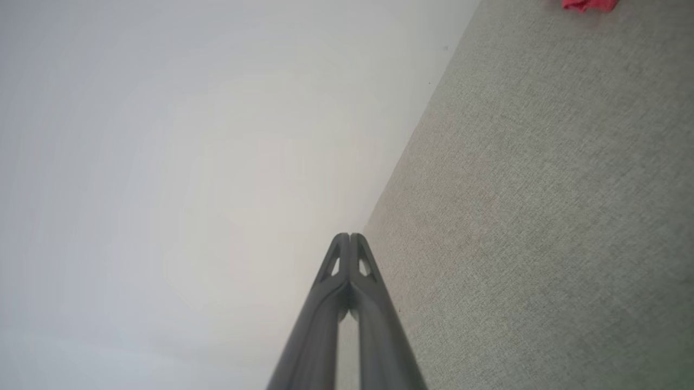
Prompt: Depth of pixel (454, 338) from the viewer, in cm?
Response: 20.0 centimetres.

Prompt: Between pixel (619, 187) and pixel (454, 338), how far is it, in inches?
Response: It's about 5.7 inches.

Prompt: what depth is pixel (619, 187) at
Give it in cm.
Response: The depth is 12.4 centimetres.

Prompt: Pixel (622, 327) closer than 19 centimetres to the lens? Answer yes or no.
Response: Yes

